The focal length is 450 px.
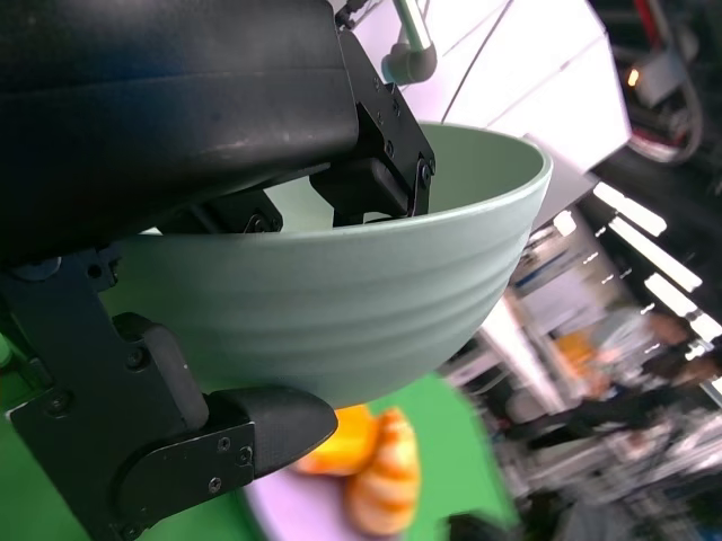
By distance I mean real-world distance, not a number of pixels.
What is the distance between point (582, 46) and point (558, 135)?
43.9 centimetres

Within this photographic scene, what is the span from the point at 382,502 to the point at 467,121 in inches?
83.52

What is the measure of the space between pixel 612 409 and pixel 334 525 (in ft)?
7.167

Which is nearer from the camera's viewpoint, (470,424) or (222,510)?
(222,510)

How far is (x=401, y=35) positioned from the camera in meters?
1.614

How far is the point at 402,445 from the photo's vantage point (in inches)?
14.60

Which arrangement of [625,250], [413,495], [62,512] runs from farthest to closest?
[625,250] → [413,495] → [62,512]

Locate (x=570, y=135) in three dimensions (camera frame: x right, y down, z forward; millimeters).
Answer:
(1089, -736, 2372)

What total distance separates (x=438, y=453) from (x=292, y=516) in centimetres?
33.7

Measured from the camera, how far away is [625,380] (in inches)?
92.90

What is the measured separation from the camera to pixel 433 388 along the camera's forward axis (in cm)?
77.3

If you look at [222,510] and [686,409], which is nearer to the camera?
[222,510]

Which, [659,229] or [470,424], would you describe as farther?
[659,229]

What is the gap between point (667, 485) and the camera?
263.5cm

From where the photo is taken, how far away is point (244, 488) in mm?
320

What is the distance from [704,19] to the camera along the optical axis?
374.7cm

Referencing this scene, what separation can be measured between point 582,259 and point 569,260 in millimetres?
160

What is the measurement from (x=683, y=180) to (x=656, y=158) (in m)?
0.397

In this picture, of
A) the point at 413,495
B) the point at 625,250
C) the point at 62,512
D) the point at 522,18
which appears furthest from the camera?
the point at 625,250

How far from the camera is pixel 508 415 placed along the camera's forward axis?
2.145 m

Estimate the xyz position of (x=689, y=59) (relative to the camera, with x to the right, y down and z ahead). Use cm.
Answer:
(304.3, -201.7, 413.5)

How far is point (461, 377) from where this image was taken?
1.523 m

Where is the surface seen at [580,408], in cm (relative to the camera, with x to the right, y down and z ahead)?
(103.9, 67.2, 215.4)
